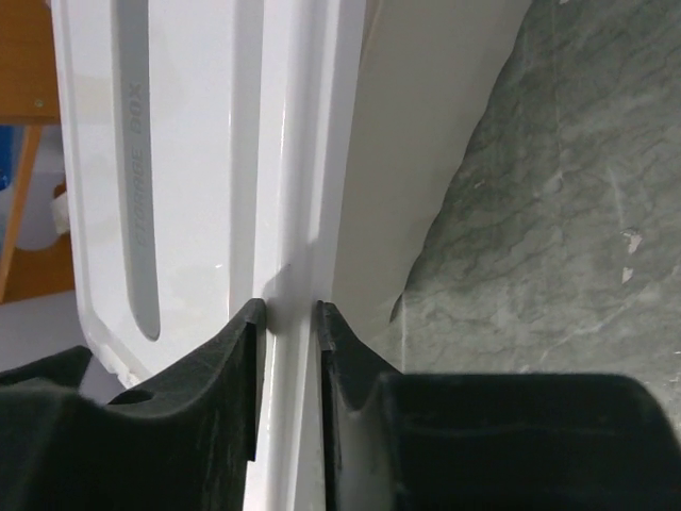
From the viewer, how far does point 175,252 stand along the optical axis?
0.204 meters

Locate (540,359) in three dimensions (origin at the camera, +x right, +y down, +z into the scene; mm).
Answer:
(107, 56, 256)

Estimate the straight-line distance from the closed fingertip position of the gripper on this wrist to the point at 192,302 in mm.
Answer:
74

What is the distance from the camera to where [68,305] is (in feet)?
2.634

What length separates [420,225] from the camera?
27.1 centimetres

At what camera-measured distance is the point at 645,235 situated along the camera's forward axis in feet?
0.695

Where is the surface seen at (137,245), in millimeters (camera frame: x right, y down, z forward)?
(-104, -5, 231)

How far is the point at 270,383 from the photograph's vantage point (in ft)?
0.483

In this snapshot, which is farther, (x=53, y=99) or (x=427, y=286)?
(x=53, y=99)

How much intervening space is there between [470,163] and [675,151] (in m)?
0.093

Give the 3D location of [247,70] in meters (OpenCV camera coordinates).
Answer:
(-0.030, -0.059, 0.145)

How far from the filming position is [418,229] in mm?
273

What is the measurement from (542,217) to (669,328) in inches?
2.89

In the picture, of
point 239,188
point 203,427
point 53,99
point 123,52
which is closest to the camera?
point 203,427

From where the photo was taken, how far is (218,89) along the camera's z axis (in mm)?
159

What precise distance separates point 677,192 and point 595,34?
0.255 feet

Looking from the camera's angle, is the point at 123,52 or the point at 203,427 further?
the point at 123,52

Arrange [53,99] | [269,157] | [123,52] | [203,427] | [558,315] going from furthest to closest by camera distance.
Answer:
[53,99] → [558,315] → [123,52] → [269,157] → [203,427]

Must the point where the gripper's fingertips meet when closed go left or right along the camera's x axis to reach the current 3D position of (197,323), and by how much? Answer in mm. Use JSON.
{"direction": "left", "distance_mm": 48}

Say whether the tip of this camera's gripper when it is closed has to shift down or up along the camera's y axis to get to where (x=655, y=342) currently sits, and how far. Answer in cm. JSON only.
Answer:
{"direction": "down", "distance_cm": 2.1}

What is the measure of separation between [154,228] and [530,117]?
0.634 ft

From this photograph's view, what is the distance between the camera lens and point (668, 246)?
8.14 inches

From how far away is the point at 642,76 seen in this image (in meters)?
0.203

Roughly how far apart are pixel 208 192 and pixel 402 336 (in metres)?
0.190

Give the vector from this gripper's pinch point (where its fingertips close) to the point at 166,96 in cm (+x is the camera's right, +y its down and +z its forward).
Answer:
(-5.7, -8.4, 3.7)

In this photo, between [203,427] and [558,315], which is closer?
[203,427]

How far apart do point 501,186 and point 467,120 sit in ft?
0.133
